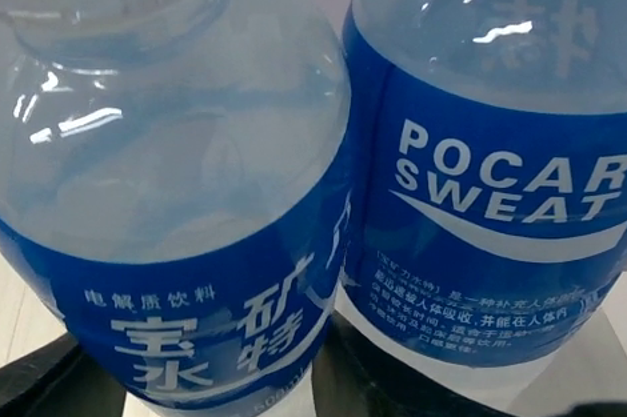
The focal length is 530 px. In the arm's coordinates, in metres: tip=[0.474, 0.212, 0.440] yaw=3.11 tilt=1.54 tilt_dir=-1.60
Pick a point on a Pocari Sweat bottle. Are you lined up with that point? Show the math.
Pocari Sweat bottle: at (158, 103)
Going straight down, the gripper lands at: (253, 408)
Gap right in the picture ≈ 0.010 m (measured in the arm's xy plane; from this camera angle, the point appears left of the landing spot)
Gap up in the picture ≈ -0.026 m (measured in the arm's xy plane; from this camera angle, the point appears above the landing spot)
Picture right, in the arm's axes = (cos(yaw), sin(yaw)) = (cos(3.11), sin(3.11)) = (-1.000, 0.032)
Picture up, in the arm's axes = (-sin(yaw), cos(yaw)) = (-0.032, -1.000)
Move = gap right * picture right + gap up * picture up = 0.010 * (-1.000, 0.032) + (-0.026) * (-0.032, -1.000) = (-0.009, 0.026) m
Target = tip + move = (0.474, 0.212) + (-0.009, 0.026) = (0.465, 0.238) m
Distance to move = sqrt((-0.009)^2 + 0.026^2) = 0.028 m
Lined up (within 0.02 m)? 0.028 >= 0.02, so no
